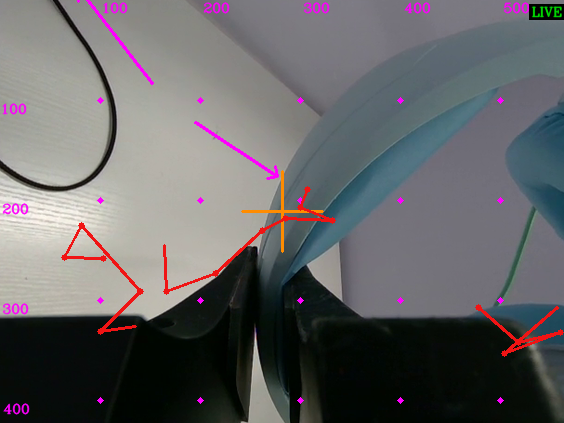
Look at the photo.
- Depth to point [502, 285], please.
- 71.7 cm
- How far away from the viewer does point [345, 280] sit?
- 89.1 cm
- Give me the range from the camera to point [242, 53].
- 63.7 cm
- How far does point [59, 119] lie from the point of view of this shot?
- 34.7 cm
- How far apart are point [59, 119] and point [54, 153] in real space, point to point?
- 3.5 cm
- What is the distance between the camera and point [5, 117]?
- 30.8 cm
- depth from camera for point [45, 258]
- 32.0 cm
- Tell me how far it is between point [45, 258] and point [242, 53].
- 47.1 cm
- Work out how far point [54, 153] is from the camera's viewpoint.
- 33.9 cm
